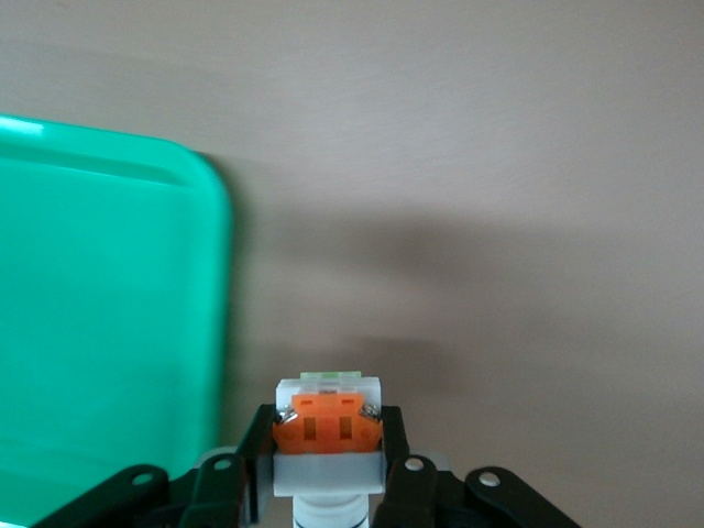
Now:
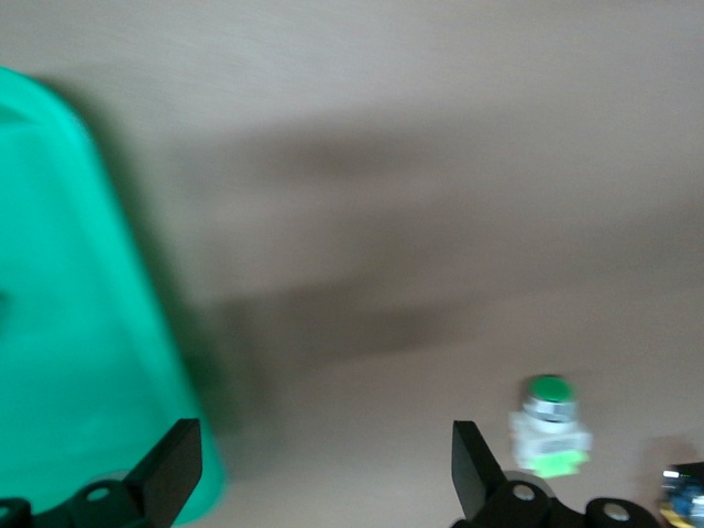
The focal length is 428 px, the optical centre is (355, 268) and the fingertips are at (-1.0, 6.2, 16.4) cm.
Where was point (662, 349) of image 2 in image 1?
out of view
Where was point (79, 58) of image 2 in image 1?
[238, 150]
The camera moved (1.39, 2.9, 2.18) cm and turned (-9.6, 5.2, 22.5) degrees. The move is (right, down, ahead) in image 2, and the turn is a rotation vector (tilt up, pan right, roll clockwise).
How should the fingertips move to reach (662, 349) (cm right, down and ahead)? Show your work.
In image 1: out of view, so can't triangulate
Estimated depth ≈ 29.0 cm
Right of the camera ≈ 21.1 cm
Down from the camera ≈ 5.5 cm
Offset = (right, down, depth) - fingertips = (21.1, 5.5, 29.0) - (-1.0, 6.2, 16.4) = (22.1, -0.7, 12.6) cm
Would the fingertips close on that exact spot? no
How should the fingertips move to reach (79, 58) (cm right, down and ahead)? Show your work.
In image 1: (238, 150)
Lens distortion: small
With the camera's turn undone = (238, 150) rotated by (9.6, -5.2, -22.5) degrees = (134, 133)
Parallax in y = 133 - 58 = 75 px
Pixels from centre = 133 - 268 = -135 px
Depth = (focal length · move down - pixels from centre · move ahead) / parallax = (428 · 2.9 - (-135) · 2.18) / 75 = (1241.2 - (-294.3)) / 75 = 1535.5 / 75 = 20.5 cm
Right of the camera ≈ -13.4 cm
Down from the camera ≈ -10.1 cm
Offset = (right, down, depth) - fingertips = (-13.4, -10.1, 20.5) - (-1.0, 6.2, 16.4) = (-12.4, -16.3, 4.1) cm
Would the fingertips close on that exact spot? no
